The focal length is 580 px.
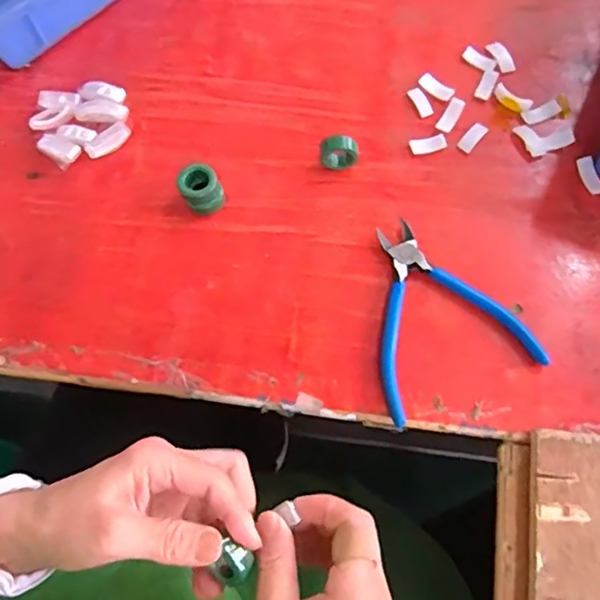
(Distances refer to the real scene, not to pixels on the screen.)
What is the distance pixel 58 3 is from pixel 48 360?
31.2 centimetres

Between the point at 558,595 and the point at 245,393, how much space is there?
238 millimetres

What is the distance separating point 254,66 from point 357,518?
39.7 cm

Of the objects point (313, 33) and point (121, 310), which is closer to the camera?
point (121, 310)

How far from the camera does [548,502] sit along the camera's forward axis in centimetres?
37.1

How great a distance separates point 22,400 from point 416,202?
88.0 centimetres

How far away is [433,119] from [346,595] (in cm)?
37.5

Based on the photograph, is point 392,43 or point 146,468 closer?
point 146,468

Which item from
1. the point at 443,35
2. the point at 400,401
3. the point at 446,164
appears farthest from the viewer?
the point at 443,35

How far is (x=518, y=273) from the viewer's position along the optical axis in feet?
1.450

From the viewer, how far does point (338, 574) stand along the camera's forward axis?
0.307m

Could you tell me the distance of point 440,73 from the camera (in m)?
0.511

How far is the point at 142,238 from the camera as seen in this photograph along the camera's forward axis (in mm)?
469

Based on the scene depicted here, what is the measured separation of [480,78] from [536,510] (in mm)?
358

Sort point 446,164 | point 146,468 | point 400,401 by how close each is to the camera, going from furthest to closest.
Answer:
point 446,164 → point 400,401 → point 146,468

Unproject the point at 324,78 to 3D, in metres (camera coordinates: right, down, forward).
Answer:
(0.022, -0.197, 0.518)

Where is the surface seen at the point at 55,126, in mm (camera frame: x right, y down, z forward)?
(-205, -146, 498)

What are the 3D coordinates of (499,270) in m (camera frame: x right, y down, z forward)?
(0.154, -0.022, 0.444)

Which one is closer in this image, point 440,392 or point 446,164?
point 440,392

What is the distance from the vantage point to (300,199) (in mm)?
472

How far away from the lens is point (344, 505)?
331 millimetres

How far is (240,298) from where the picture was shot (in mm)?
445

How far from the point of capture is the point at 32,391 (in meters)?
1.065
